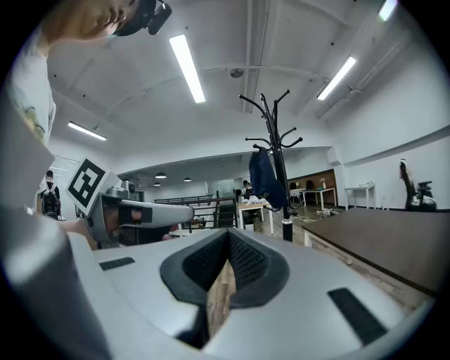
Q1. Could a parallel gripper set to 0.2m close around the blue bag at [267, 178]? Return JSON.
A1. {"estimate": true}

Q2. how long is the blue bag at [267, 178] actually, not in the image
Report lengths in m. Round it. Return JSON.
A2. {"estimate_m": 0.29}

